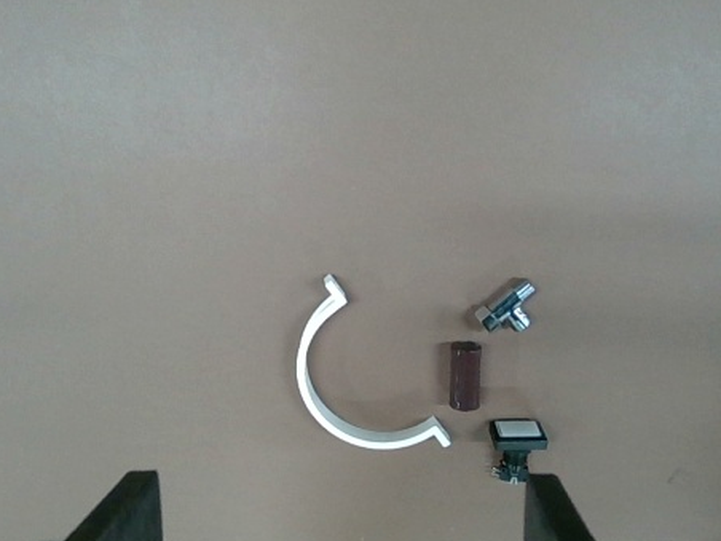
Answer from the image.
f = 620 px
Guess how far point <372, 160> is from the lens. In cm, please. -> 55.8 centimetres
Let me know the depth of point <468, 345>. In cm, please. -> 58.3 centimetres
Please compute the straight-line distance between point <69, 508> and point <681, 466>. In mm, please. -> 625 millimetres
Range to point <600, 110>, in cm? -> 55.0 centimetres
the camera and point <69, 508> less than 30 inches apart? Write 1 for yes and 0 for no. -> 1
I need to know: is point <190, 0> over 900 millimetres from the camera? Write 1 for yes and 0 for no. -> 0
